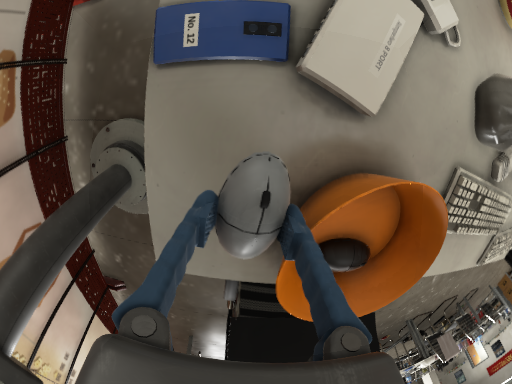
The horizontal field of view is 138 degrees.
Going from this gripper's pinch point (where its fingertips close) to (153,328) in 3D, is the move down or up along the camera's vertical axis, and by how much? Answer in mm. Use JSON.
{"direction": "down", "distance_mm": 26}

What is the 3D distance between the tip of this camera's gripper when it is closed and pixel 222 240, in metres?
0.031

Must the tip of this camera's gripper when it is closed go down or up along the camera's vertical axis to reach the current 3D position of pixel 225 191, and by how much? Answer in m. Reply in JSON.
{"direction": "up", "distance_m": 0.020}

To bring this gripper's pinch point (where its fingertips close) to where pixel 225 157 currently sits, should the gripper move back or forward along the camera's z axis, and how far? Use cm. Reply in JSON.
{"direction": "forward", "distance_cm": 7.6}

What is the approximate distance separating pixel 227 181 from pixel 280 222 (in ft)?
0.169

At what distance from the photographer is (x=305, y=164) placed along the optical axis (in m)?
0.259

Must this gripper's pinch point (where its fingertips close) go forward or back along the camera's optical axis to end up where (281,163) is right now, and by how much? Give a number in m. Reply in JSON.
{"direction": "back", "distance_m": 0.021}

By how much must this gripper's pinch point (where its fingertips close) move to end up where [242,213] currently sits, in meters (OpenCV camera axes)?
(-0.003, -0.005, -0.026)

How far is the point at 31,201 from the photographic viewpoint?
2.052ft

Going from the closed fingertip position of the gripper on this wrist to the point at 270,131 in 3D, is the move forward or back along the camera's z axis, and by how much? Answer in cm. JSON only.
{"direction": "forward", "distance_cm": 6.3}

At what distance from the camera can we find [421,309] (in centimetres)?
208.5

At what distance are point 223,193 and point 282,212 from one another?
1.84 inches

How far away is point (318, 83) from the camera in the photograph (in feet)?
0.665

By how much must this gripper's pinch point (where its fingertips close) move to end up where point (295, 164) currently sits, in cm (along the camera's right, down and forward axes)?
(5.5, -5.4, 8.3)

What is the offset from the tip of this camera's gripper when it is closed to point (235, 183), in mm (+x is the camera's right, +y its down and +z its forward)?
(-8, -26, -26)

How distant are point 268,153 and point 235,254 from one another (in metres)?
0.092

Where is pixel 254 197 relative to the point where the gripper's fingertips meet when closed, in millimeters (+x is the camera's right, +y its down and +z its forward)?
(5, -16, -31)

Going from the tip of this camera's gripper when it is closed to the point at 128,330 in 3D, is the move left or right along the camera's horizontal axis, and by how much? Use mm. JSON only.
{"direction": "left", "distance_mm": 36}

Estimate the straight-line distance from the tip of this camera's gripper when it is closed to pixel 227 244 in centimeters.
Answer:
3.0

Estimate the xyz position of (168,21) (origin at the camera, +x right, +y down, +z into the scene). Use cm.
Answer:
(-9.5, -18.6, 16.5)
